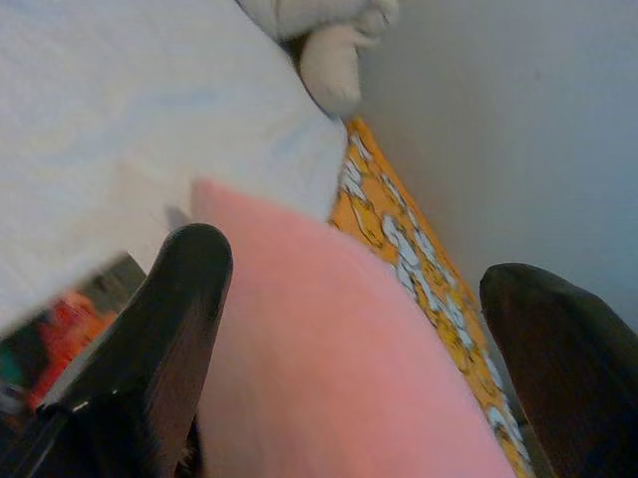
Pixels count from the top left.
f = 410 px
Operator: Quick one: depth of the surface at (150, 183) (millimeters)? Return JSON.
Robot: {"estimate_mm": 368}
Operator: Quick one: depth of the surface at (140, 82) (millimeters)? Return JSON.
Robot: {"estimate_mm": 434}
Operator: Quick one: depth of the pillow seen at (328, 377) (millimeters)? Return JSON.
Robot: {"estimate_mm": 220}
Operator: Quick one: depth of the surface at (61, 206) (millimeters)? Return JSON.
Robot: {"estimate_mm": 281}
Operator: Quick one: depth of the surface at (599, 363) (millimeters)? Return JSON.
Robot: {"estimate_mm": 65}
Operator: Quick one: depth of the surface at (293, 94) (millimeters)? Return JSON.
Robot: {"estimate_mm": 881}
